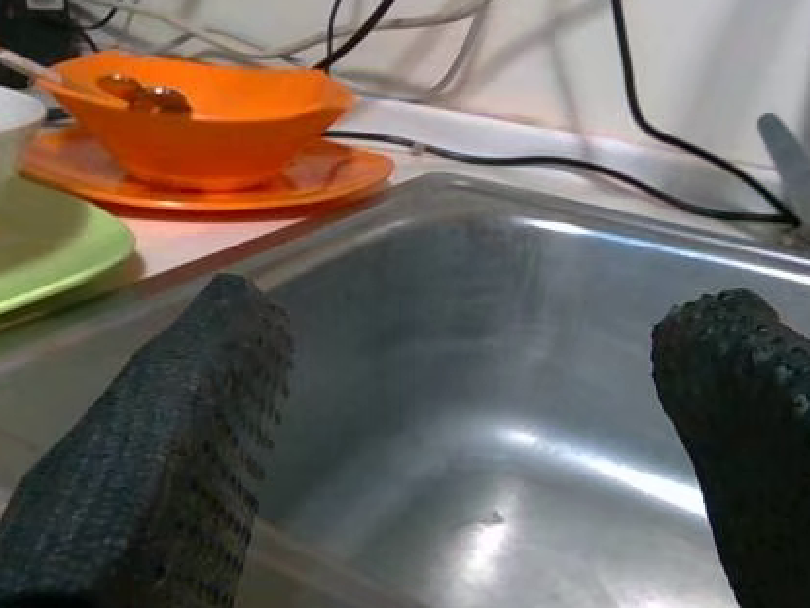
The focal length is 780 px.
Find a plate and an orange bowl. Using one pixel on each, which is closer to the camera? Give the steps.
Plate: pixel (43, 240), depth ~ 34.1 cm
Orange bowl: pixel (259, 137), depth ~ 42.1 cm
Depths: 34.1 < 42.1
Answer: plate
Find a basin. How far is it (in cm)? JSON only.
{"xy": [479, 462], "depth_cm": 51.4}
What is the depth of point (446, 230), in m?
0.484
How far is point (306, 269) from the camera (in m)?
0.388
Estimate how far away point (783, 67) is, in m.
0.523
